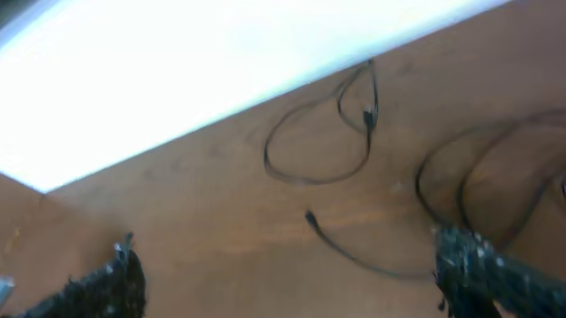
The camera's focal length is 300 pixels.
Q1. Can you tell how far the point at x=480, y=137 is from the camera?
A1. It's roughly 0.394 metres from the lens.

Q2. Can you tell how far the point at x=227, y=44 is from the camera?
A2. It's roughly 0.569 metres from the lens.

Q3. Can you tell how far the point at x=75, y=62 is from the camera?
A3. It's roughly 0.602 metres from the lens.

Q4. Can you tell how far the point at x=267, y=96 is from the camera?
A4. It's roughly 0.664 metres from the lens.

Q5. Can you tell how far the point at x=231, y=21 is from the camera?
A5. It's roughly 0.534 metres from the lens.

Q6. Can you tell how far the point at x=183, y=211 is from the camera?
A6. It's roughly 0.575 metres from the lens.

